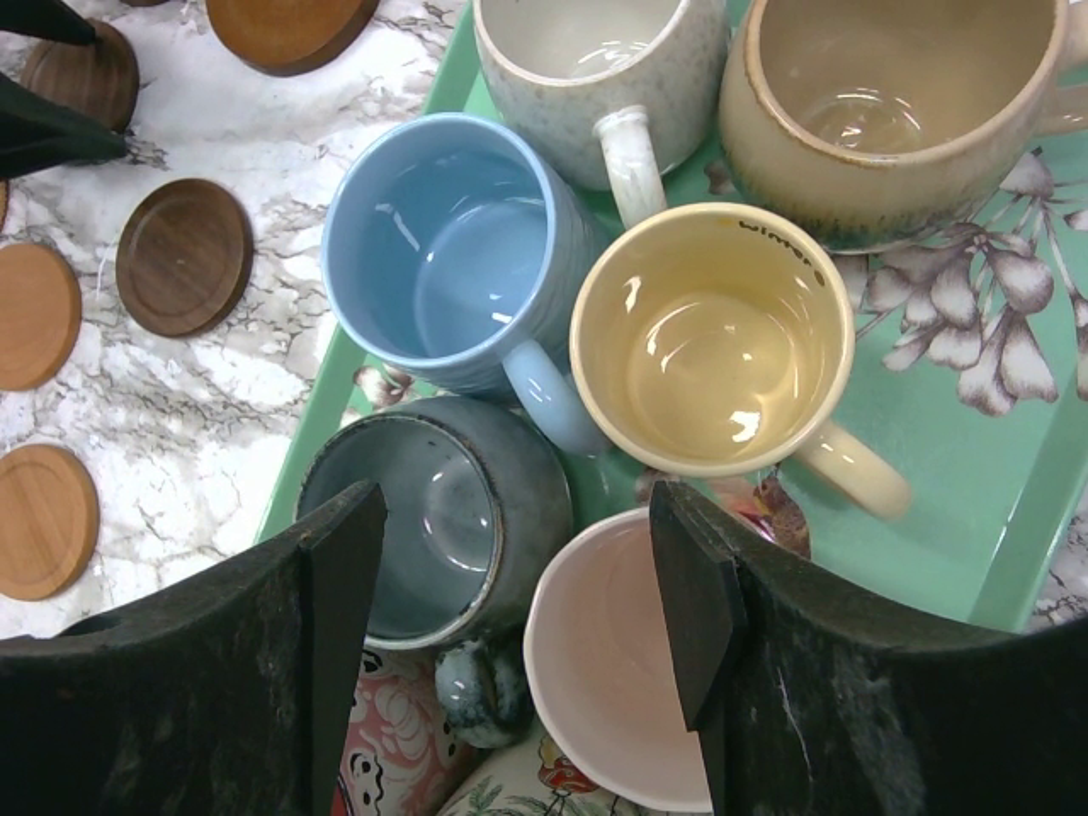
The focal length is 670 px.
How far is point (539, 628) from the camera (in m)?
0.21
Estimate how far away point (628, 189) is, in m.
0.22
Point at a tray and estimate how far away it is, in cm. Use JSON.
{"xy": [980, 420], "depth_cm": 25.9}
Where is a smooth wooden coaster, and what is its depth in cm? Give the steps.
Position in the image: (46, 488)
Edge pixels: (50, 446), (50, 594)
Apparent size = 594 - 446 = 148 px
Real size ~ 8.4 cm
Depth = focal length * real size / apparent size = 670 * 8.4 / 148 = 38.0 cm
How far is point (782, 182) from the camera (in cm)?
21.6
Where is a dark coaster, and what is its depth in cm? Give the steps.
Position in the image: (187, 238)
Edge pixels: (184, 181), (184, 335)
Apparent size = 335 - 181 = 154 px
Real size ~ 8.9 cm
Depth = focal length * real size / apparent size = 670 * 8.9 / 154 = 38.7 cm
